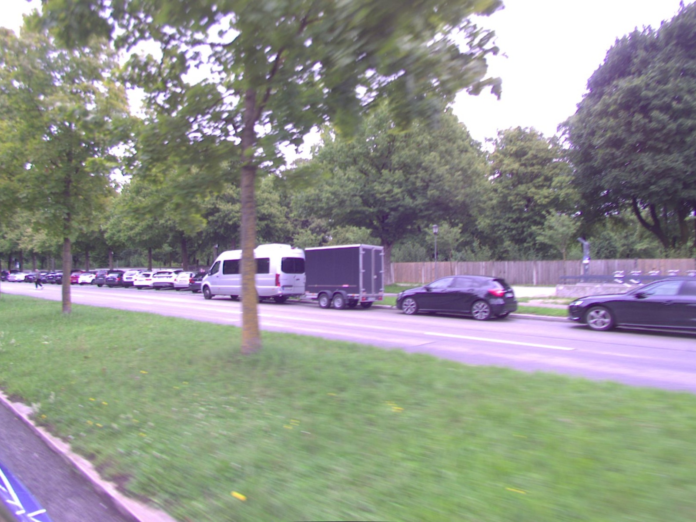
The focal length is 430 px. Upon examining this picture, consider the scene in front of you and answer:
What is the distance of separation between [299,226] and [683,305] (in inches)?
1770

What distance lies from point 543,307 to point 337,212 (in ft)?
35.8

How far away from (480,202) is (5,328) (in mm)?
21565

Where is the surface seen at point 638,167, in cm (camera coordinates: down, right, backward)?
(-577, 1848, -2769)

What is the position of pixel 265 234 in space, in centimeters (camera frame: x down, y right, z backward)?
(-218, -686, -3594)

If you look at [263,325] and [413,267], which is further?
[413,267]

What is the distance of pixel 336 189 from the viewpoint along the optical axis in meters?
21.7

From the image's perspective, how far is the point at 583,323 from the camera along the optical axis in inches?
461

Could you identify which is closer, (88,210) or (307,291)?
(88,210)

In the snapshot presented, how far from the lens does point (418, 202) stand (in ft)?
71.7

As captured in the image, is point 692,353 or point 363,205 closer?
point 692,353

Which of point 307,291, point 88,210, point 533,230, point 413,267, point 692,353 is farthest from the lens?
point 413,267

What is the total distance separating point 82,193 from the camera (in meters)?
12.3

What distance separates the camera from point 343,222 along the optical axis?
28641mm

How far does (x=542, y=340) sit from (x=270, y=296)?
13.3m

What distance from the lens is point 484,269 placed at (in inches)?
1344

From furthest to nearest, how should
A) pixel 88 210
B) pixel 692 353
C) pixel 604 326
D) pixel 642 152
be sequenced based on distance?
pixel 642 152 → pixel 88 210 → pixel 604 326 → pixel 692 353

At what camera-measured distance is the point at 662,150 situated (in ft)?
89.6

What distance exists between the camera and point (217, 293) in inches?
919

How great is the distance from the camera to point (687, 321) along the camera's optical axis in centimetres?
1020

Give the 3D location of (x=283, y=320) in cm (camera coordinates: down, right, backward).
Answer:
(182, -200, -1359)

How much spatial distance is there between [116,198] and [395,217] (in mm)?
14008

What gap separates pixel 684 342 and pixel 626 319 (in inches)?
67.1
